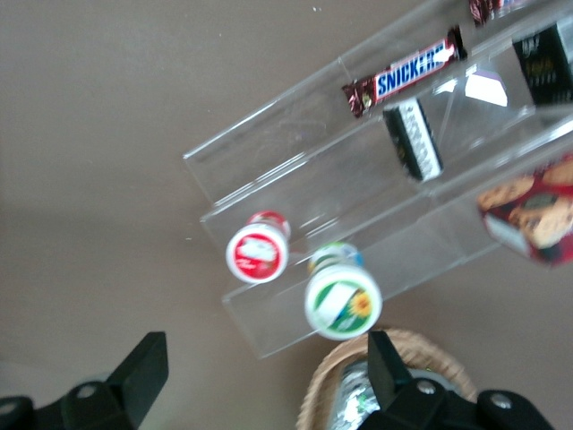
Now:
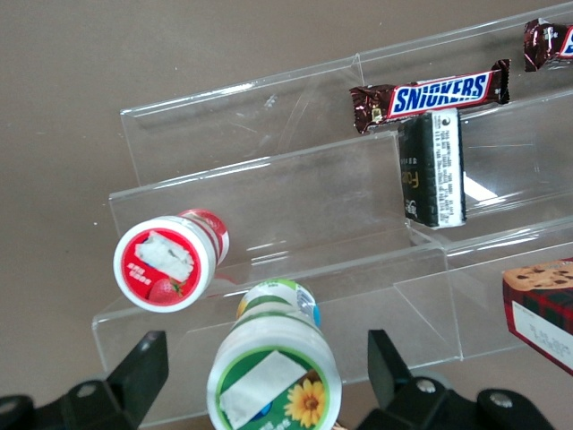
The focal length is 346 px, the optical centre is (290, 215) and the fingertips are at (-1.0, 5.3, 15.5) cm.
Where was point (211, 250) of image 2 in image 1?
[283, 237]
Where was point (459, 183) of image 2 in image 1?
[431, 145]
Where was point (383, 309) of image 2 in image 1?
[403, 243]
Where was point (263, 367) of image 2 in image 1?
[333, 292]
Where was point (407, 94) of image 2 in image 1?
[385, 79]
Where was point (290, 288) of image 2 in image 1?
[337, 246]
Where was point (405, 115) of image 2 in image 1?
[387, 95]
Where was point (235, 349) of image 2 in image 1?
[315, 287]
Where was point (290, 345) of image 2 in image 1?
[345, 277]
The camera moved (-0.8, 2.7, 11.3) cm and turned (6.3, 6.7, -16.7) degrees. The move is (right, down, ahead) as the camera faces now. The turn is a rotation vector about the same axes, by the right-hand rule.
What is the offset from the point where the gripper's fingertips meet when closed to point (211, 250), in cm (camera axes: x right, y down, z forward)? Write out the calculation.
In image 1: (283, 237)
Lens distortion: small
Without the rotation = (283, 237) rotated by (-6.3, -6.7, 16.7) degrees = (231, 267)
Parallax in x = 231 − 211 = 20 px
Pixels from centre = 231 − 290 = -59 px
Depth = (focal length × move right − pixels from centre × move ahead) / parallax = (346 × (-0.8) − (-59) × 11.3) / 20 = (-276.8 − (-666.7)) / 20 = 389.9 / 20 = 19.5 cm
Right of the camera = (x − centre x) × depth / focal length = (211 − 290) × 19.5 / 346 = -4.5 cm
Down from the camera = (y − centre y) × depth / focal length = (250 − 215) × 19.5 / 346 = 2.0 cm
Offset = (right, down, depth) − fingertips = (-4.5, 2.0, 19.5) − (-1.0, 5.3, 15.5) = (-3.5, -3.3, 4.0) cm
Would closing now pinch that exact spot? no
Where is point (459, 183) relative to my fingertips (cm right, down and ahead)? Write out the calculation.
In image 1: (431, 145)
Lens distortion: small
Without the rotation = (431, 145) rotated by (-6.3, -6.7, 16.7) degrees = (393, 221)
Parallax in x = 393 − 459 = -66 px
Pixels from centre = 393 − 290 = 103 px
Depth = (focal length × move right − pixels from centre × move ahead) / parallax = (346 × (-0.8) − 103 × 11.3) / (-66) = (-276.8 − 1163.9) / (-66) = -1440.7 / (-66) = 21.8 cm
Right of the camera = (x − centre x) × depth / focal length = (459 − 290) × 21.8 / 346 = 10.6 cm
Down from the camera = (y − centre y) × depth / focal length = (183 − 215) × 21.8 / 346 = -2.0 cm
Offset = (right, down, depth) − fingertips = (10.6, -2.0, 21.8) − (-1.0, 5.3, 15.5) = (11.6, -7.3, 6.3) cm
Would closing now pinch that exact spot? no
